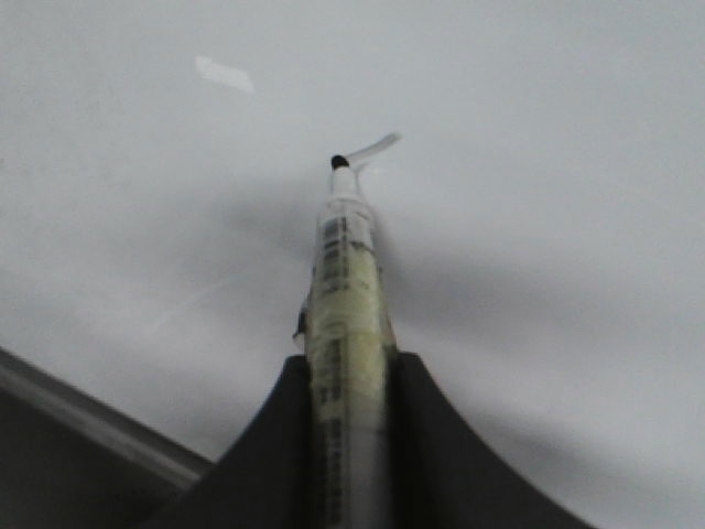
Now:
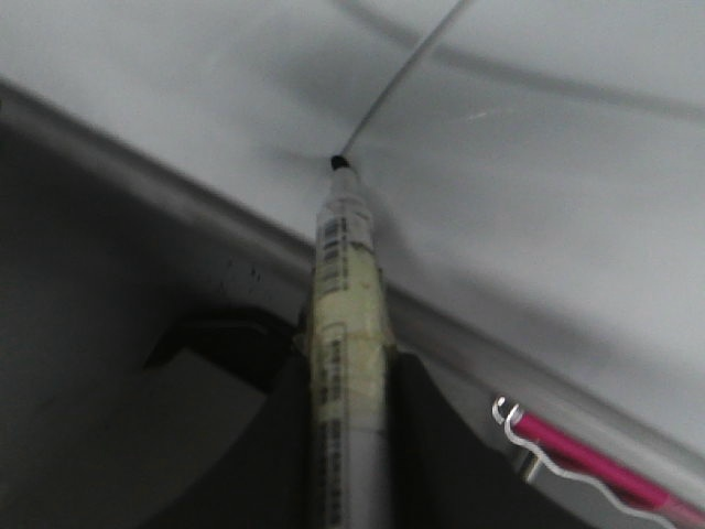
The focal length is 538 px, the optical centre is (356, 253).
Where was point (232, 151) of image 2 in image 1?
[157, 394]
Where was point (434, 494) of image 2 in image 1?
on the gripper
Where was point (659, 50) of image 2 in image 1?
[450, 331]
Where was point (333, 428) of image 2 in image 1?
moved
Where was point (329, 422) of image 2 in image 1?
moved
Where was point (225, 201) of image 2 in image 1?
[151, 434]
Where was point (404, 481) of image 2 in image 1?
on the gripper
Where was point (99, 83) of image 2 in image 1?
[49, 342]
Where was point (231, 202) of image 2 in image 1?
[156, 434]
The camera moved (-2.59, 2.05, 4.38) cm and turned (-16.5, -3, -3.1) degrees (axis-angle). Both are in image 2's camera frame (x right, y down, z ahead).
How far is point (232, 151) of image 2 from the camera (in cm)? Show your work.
In image 1: (157, 394)
Lens distortion: small
Corrected for the turn = (157, 394) rotated by (16.5, 3, 3.1) degrees = (191, 225)
Parallax in y = 225 − 151 = 74 px
Pixels from centre = 225 − 253 = -28 px
Depth = (focal length × move down − pixels from centre × move ahead) ÷ parallax = (538 × 2.05 − (-28) × 4.38) ÷ 74 = (1102.9 − (-122.64)) ÷ 74 = 1225.54 ÷ 74 = 16.6 cm
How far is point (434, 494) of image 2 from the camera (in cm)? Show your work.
In image 1: it moves with the camera, so can't triangulate
Estimated depth ≈ 6.8 cm
